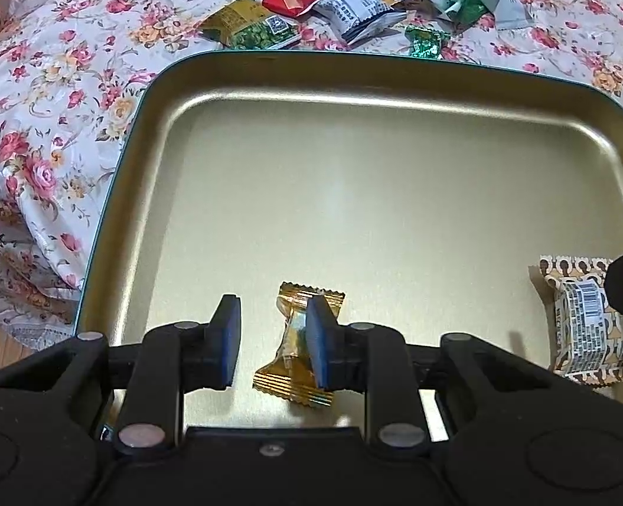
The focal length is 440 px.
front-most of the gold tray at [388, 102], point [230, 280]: point [230, 280]
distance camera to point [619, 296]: 126 millimetres
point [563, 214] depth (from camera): 231 millimetres
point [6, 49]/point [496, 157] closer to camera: point [496, 157]
